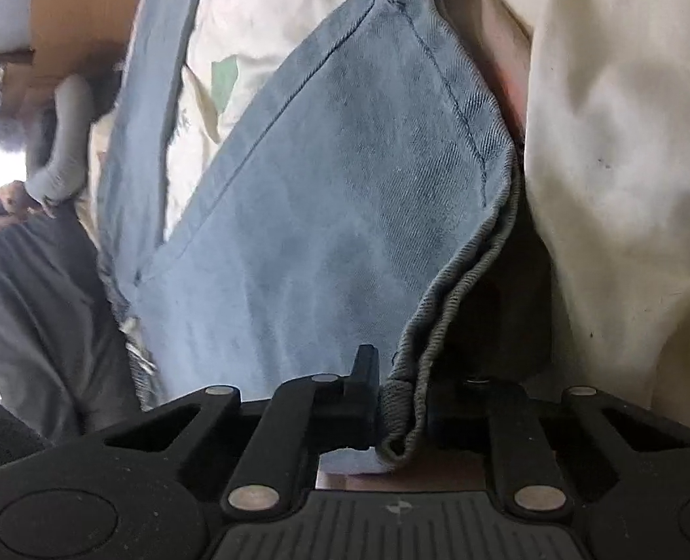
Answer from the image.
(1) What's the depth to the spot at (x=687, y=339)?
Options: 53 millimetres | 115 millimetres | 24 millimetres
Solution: 115 millimetres
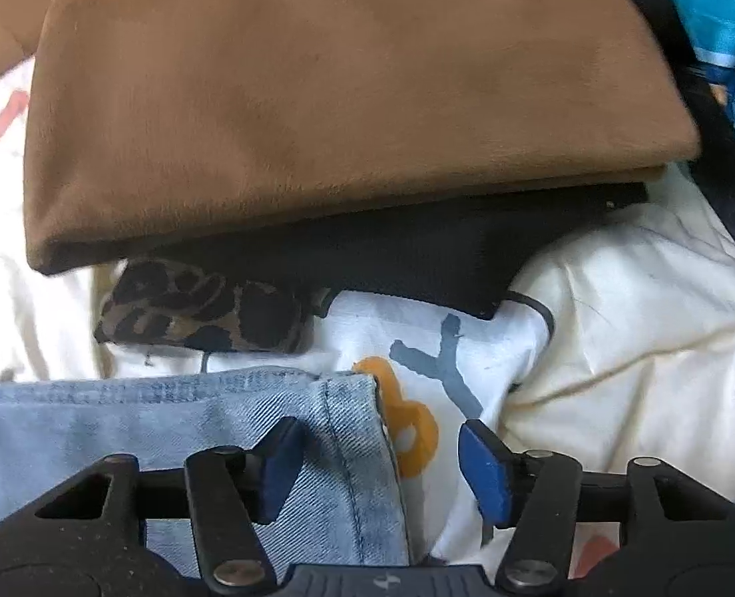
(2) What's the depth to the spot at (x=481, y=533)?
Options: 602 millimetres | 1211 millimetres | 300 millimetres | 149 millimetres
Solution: 149 millimetres
